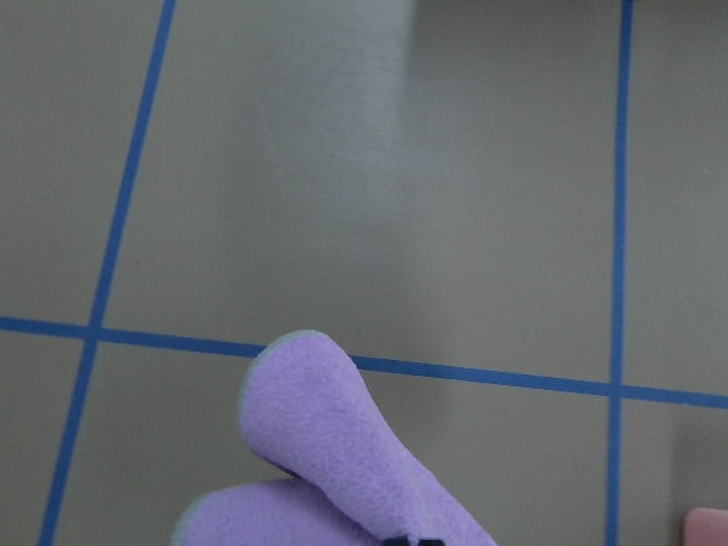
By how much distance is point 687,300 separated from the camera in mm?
450

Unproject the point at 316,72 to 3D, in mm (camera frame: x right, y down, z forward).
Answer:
(-40, -169, 466)

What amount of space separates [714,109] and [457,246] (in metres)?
0.268

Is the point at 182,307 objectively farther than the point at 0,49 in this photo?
No

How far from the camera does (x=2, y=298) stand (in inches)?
16.25

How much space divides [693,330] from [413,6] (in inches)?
14.18

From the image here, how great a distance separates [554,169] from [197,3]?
0.335m

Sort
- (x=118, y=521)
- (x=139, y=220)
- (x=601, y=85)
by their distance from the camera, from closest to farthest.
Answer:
(x=118, y=521) → (x=139, y=220) → (x=601, y=85)

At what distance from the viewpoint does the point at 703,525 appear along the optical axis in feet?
1.345

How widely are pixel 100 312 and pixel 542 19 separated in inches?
17.52

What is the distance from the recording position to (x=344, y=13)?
1.572 feet

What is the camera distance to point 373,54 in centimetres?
47.3

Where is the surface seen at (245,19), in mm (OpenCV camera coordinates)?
(-101, -216, 472)

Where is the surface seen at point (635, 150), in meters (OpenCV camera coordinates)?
(0.232, -0.105, 0.473)

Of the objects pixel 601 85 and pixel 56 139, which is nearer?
pixel 56 139

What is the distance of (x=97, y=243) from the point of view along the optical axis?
0.425 meters

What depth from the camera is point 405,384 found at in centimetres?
41.8

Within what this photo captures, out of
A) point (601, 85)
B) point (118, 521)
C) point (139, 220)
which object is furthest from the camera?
point (601, 85)

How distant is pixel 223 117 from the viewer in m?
0.453

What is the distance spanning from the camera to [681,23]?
0.501 m

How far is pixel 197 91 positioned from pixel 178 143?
0.048 metres

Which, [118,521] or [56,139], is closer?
[118,521]

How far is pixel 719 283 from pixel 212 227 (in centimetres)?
41.3
